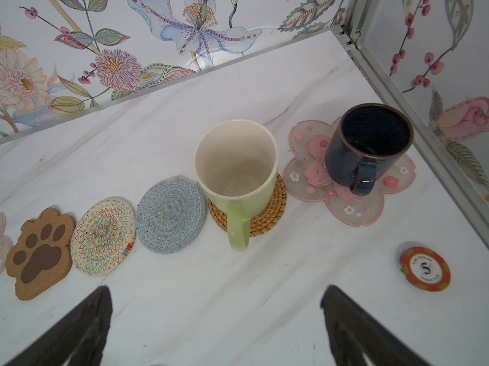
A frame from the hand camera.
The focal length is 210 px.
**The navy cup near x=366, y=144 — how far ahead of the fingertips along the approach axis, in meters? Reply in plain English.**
The forward distance from the fingertips along the tool axis to the navy cup near x=366, y=144 is 0.179 m.

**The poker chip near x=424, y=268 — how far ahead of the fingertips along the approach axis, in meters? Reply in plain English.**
The forward distance from the fingertips along the tool axis to the poker chip near x=424, y=268 is 0.091 m.

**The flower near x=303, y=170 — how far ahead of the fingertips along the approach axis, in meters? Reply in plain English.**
The forward distance from the fingertips along the tool axis to the flower near x=303, y=170 is 0.203 m.

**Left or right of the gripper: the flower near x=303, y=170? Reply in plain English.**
The flower near x=303, y=170 lies to the gripper's right.

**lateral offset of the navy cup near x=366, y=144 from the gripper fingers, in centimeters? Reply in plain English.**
The lateral move that lines the hand up with the navy cup near x=366, y=144 is 18.3 cm to the right.

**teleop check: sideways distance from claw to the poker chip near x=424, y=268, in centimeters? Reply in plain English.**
For the fingers to line up with the poker chip near x=424, y=268, the hand should shift 21.5 cm to the right.

